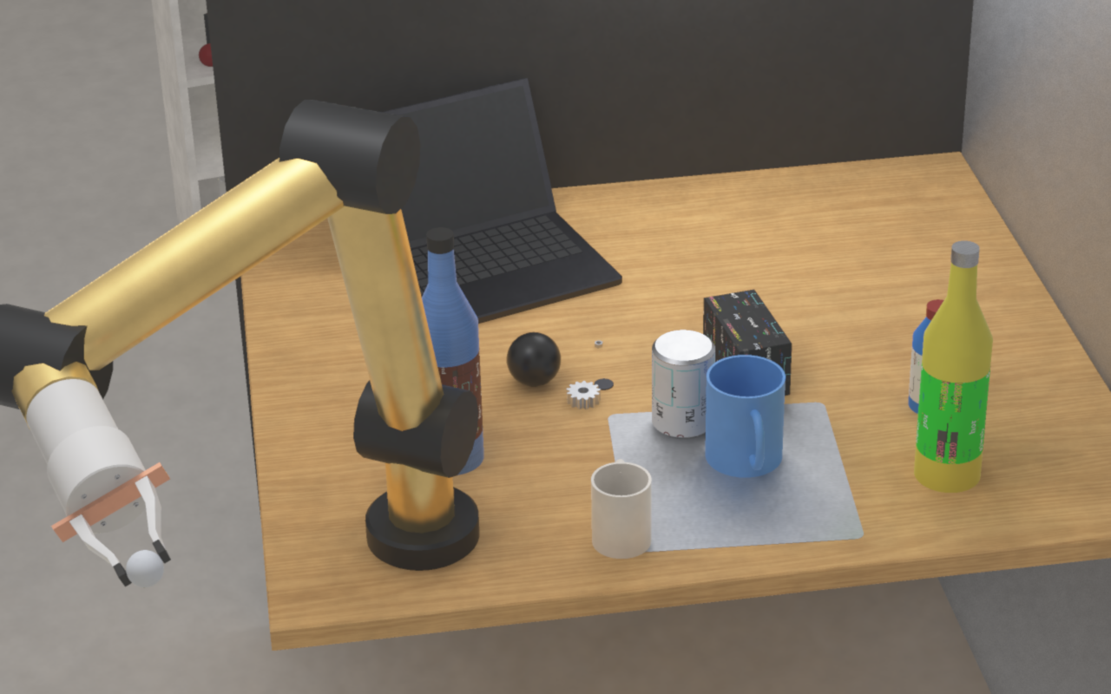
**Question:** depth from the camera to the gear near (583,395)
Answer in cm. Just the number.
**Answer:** 293

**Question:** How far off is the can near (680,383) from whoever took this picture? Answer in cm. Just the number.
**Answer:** 282

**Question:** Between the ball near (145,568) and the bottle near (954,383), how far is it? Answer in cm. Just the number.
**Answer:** 99

